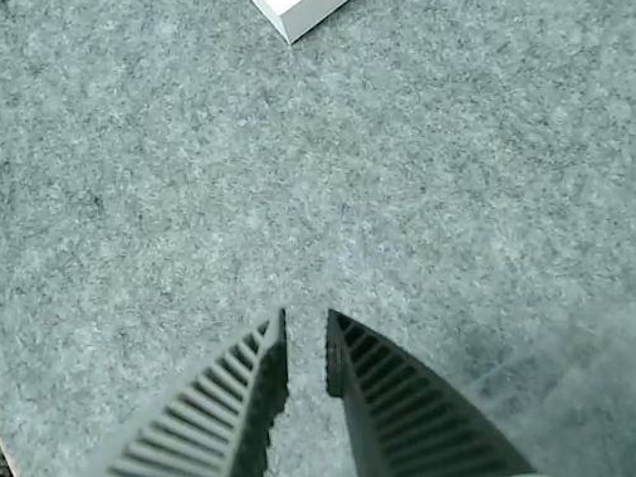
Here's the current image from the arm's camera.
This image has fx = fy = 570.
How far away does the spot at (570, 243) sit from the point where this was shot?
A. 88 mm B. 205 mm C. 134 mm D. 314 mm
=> B
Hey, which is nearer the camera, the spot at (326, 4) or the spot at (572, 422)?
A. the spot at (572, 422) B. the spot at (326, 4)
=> A
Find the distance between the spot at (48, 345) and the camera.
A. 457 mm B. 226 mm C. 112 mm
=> B
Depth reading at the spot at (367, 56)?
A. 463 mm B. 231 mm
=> B
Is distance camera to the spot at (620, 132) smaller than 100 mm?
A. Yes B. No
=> B
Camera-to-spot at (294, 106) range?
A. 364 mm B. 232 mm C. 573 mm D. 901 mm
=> B
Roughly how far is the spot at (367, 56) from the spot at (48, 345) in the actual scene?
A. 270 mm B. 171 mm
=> B
